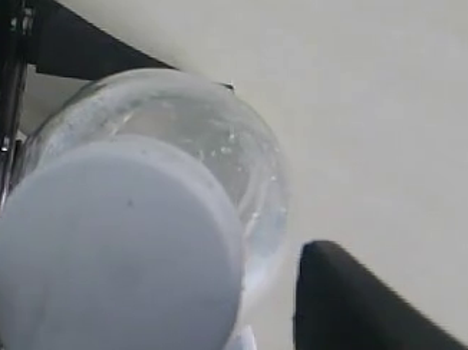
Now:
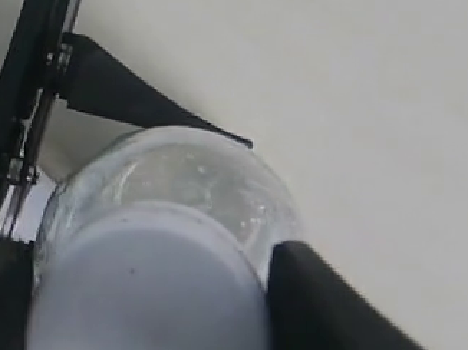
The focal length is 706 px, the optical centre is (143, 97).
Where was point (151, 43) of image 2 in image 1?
[127, 3]
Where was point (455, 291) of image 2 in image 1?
[463, 217]
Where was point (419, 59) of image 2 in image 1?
out of view
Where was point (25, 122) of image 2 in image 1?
out of view
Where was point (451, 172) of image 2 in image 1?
[447, 97]
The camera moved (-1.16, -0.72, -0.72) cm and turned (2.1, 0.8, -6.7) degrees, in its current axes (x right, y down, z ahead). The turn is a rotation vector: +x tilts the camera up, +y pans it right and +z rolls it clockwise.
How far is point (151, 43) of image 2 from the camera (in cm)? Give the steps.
Same point in image 1: (127, 3)
Lens distortion: small
Without the rotation = (127, 3) rotated by (-2.1, -0.8, 6.7) degrees = (127, 27)
Shift in x = 127 − 151 = -24 px
Pixels from centre = 127 − 143 = -16 px
Depth = (focal length × move right − pixels from centre × move ahead) / shift = (706 × (-1.16) − (-16) × (-0.72)) / (-24) = (-818.96 − 11.52) / (-24) = -830.48 / (-24) = 34.6 cm
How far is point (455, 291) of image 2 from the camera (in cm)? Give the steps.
Same point in image 1: (463, 217)
Lens distortion: small
Without the rotation = (463, 217) rotated by (-2.1, -0.8, 6.7) degrees = (436, 279)
Shift in x = 436 − 455 = -19 px
Pixels from centre = 436 − 143 = 293 px
Depth = (focal length × move right − pixels from centre × move ahead) / shift = (706 × (-1.16) − 293 × (-0.72)) / (-19) = (-818.96 − (-210.96)) / (-19) = -608 / (-19) = 32.0 cm
